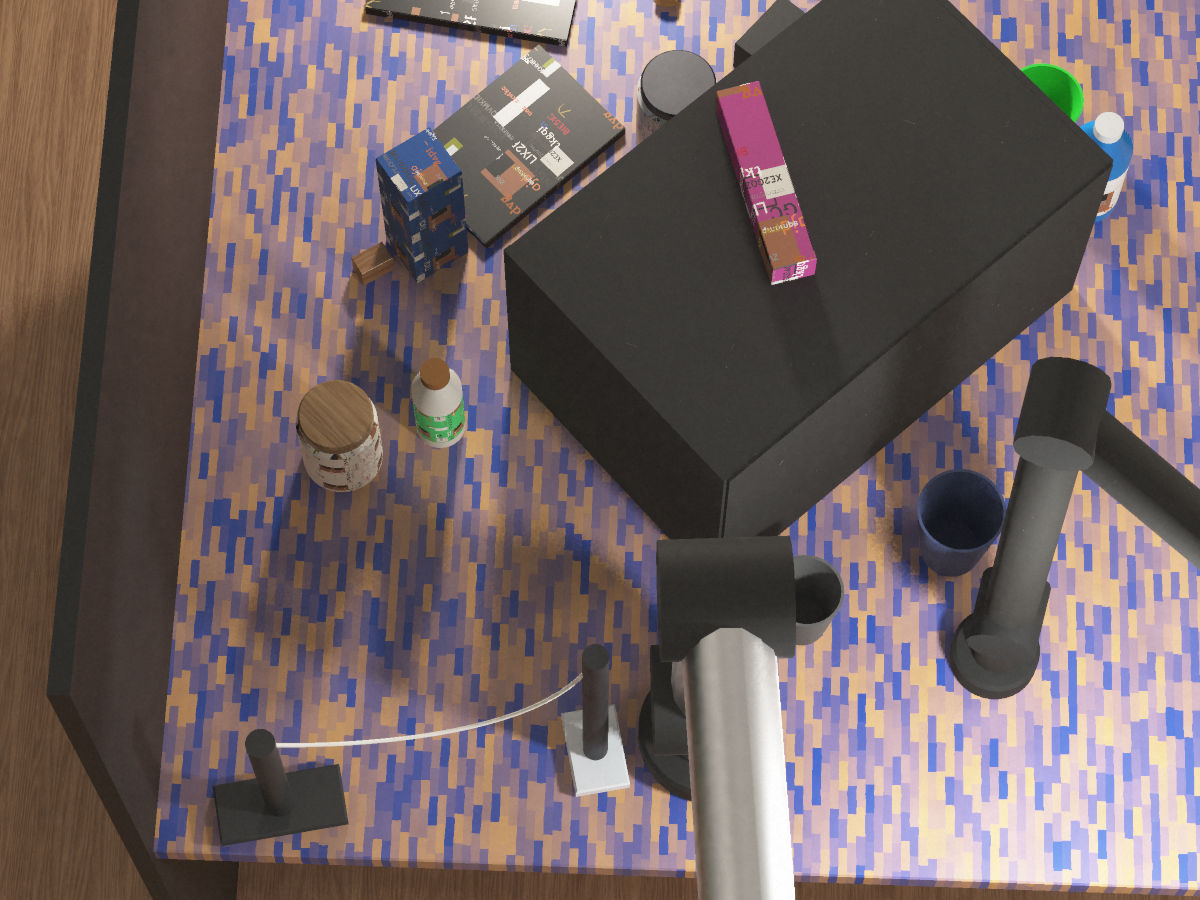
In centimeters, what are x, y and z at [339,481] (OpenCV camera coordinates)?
(-26.8, 3.2, 338.0)

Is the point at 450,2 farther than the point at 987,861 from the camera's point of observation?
Yes

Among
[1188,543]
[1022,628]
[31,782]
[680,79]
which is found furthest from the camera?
[31,782]

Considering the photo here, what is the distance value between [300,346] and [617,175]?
0.45 metres

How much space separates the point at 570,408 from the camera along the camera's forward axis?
337.5 centimetres

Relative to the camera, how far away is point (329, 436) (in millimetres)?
3311

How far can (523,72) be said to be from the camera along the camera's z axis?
358.0cm

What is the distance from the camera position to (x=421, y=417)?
3371mm

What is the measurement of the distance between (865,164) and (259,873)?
130.2 centimetres

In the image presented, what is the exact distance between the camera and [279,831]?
3.27 metres

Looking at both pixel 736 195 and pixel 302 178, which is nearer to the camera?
pixel 736 195

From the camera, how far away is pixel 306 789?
10.771 ft

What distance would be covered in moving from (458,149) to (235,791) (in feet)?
2.45

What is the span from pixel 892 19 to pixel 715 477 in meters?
0.52

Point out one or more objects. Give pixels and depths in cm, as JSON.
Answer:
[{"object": "bottle", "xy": [438, 404], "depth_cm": 333.4}, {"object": "cup", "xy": [958, 520], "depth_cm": 339.6}]

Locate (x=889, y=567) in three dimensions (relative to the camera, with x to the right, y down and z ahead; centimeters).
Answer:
(29.8, 12.1, 338.6)

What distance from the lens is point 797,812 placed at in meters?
3.29

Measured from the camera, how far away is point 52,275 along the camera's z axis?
4296mm
